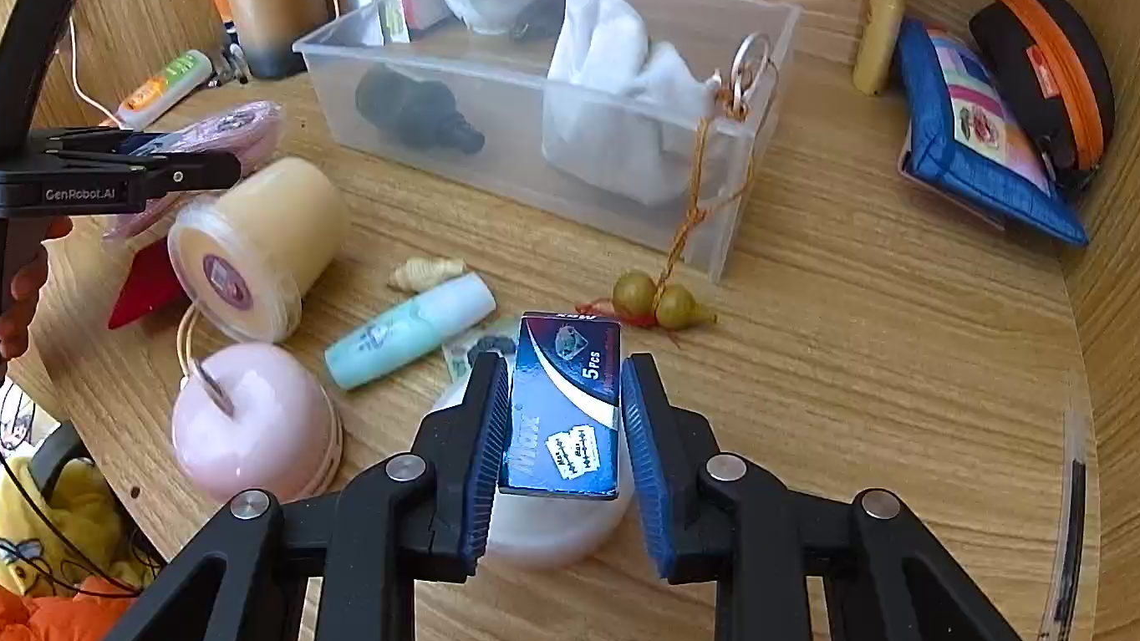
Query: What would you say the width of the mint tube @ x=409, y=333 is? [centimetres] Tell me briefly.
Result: Approximately 2.3 centimeters.
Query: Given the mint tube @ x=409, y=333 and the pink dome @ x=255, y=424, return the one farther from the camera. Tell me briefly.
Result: Probably the mint tube.
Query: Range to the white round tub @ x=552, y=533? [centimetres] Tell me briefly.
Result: Maybe 12.1 centimeters.
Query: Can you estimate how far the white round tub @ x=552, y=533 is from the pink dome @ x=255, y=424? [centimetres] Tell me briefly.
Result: 9.5 centimeters
